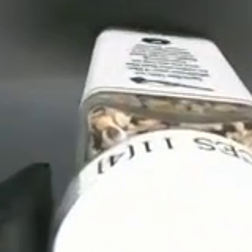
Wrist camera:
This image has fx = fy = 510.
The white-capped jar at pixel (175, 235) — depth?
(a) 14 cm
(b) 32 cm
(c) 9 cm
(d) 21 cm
(c) 9 cm
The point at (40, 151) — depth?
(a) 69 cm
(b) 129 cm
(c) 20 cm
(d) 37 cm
(c) 20 cm
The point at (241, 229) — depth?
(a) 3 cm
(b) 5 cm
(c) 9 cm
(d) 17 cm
(c) 9 cm
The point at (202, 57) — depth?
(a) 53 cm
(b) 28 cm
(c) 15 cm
(c) 15 cm
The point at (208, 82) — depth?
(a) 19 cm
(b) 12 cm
(b) 12 cm
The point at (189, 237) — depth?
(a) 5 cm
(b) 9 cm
(b) 9 cm
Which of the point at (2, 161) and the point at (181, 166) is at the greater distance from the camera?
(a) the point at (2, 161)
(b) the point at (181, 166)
(a) the point at (2, 161)
